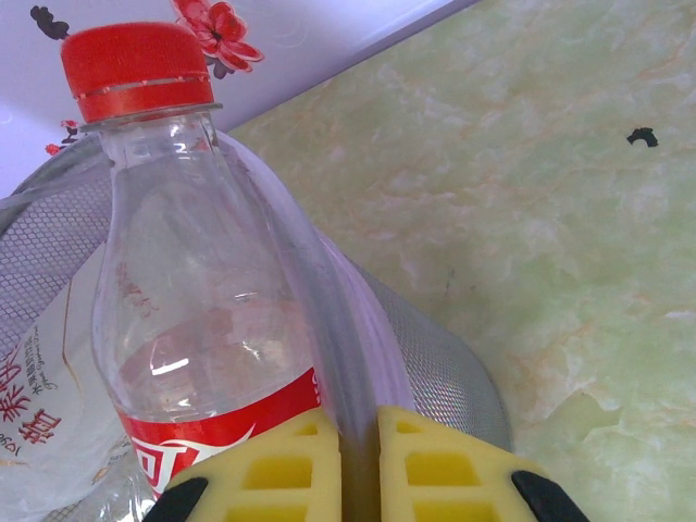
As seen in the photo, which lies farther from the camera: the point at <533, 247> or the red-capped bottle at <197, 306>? the point at <533, 247>
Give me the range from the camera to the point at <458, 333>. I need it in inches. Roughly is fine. 14 inches
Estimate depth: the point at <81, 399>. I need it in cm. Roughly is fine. 15 centimeters
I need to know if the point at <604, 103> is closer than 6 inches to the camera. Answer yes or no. no
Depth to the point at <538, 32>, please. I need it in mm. 406 millimeters
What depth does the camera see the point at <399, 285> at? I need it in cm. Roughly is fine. 40 centimeters
